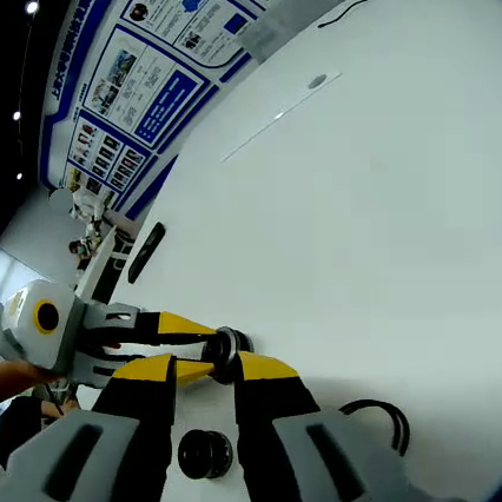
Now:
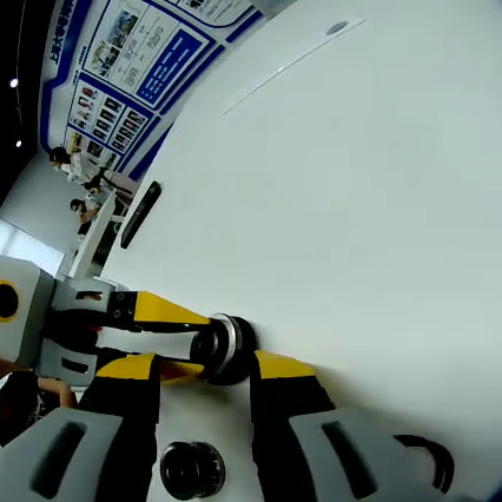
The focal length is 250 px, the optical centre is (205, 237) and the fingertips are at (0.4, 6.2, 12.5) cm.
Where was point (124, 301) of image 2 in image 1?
[148, 319]
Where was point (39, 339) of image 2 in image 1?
[72, 351]
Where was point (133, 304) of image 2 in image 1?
[157, 321]
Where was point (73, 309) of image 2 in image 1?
[104, 327]
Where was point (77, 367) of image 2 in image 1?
[107, 371]
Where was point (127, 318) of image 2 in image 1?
[152, 332]
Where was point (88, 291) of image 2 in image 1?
[116, 313]
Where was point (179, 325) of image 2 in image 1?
[194, 335]
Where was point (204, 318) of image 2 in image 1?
[212, 330]
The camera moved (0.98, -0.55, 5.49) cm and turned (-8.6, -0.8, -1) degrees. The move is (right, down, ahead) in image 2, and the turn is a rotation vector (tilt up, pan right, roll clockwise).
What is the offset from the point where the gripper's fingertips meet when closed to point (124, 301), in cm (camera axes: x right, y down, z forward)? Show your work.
In image 1: (148, 319)
Lens distortion: too large to triangulate
Depth by eye: about 14.9 cm
Right of the camera: about -5.1 cm
Down from the camera: about 4.0 cm
Offset = (right, down, depth) - fingertips = (-5.1, 4.0, 14.9) - (0.4, 6.2, 12.5) = (-5.5, -2.2, 2.4) cm
Between the fingers? no
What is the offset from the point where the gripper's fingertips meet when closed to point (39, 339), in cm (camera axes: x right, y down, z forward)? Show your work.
In image 1: (72, 351)
Lens distortion: too large to triangulate
Depth by eye: about 13.9 cm
Right of the camera: about -11.9 cm
Down from the camera: about 7.3 cm
Offset = (right, down, depth) - fingertips = (-11.9, 7.3, 13.9) - (0.4, 6.2, 12.5) = (-12.3, 1.1, 1.4) cm
Between the fingers? no
